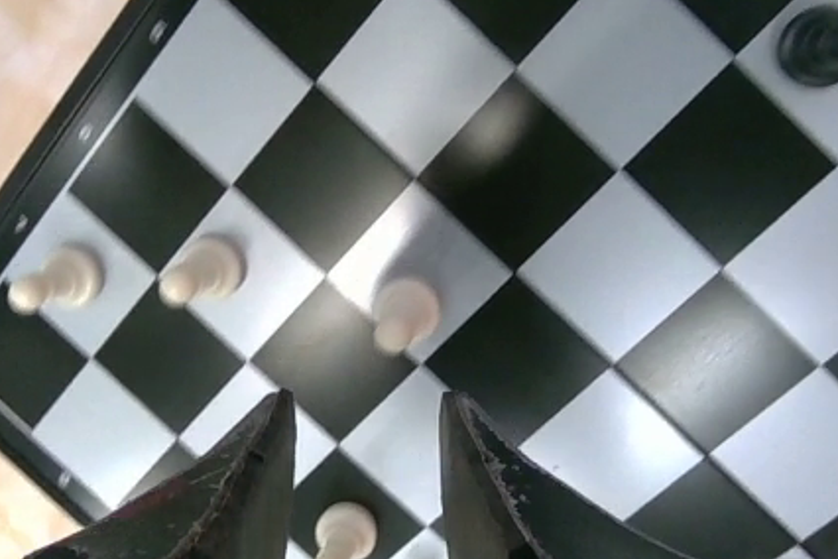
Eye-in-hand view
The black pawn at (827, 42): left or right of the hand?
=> Right.
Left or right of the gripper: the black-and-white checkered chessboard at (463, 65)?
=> Right.
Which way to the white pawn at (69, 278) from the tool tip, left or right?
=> Left.
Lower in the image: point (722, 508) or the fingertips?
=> Point (722, 508).
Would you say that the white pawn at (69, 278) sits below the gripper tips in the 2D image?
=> No.
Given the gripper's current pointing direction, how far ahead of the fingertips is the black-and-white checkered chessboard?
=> 6.8 cm.
